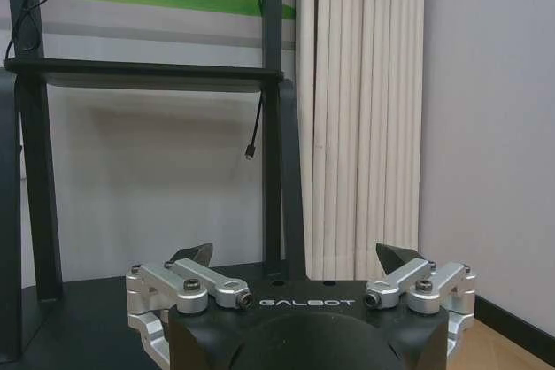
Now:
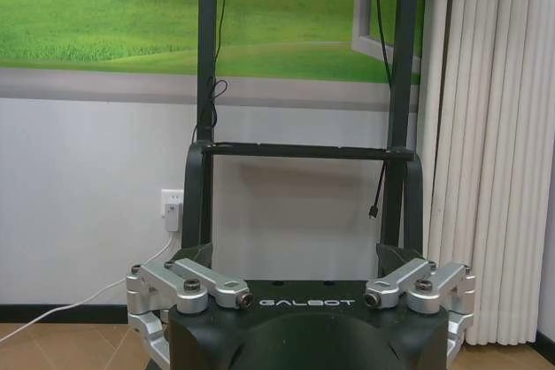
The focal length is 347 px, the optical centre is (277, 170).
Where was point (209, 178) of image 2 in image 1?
[40, 119]
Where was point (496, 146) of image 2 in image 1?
[371, 78]
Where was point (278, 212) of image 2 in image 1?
[145, 166]
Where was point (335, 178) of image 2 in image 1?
[211, 123]
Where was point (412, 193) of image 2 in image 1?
[285, 119]
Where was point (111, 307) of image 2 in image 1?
out of view
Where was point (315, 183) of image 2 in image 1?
[188, 130]
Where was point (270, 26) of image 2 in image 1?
out of view
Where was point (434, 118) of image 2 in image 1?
[309, 47]
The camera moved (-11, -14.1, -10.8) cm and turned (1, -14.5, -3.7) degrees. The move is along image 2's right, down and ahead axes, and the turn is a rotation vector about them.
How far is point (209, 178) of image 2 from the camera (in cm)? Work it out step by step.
Same point in image 1: (40, 119)
Lens distortion: small
Without the rotation = (40, 119) rotated by (-1, 14.5, 3.7) degrees = (155, 120)
Parallax in y = 120 - 178 = -58 px
Pixels from centre = 120 - 170 = -50 px
Depth = (focal length · move down - pixels from centre · move ahead) / parallax = (347 · (-14.1) - (-50) · (-10.8)) / (-58) = (-4892.7 - 540) / (-58) = -5432.7 / (-58) = 93.7 cm
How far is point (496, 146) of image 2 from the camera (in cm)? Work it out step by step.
Same point in image 1: (371, 78)
Lens distortion: small
Without the rotation = (371, 78) rotated by (-1, 14.5, 3.7) degrees = (480, 84)
Parallax in y = 84 - 146 = -62 px
Pixels from centre = 84 - 170 = -86 px
Depth = (focal length · move down - pixels from centre · move ahead) / parallax = (347 · (-14.1) - (-86) · (-10.8)) / (-62) = (-4892.7 - 928.8) / (-62) = -5821.5 / (-62) = 93.9 cm
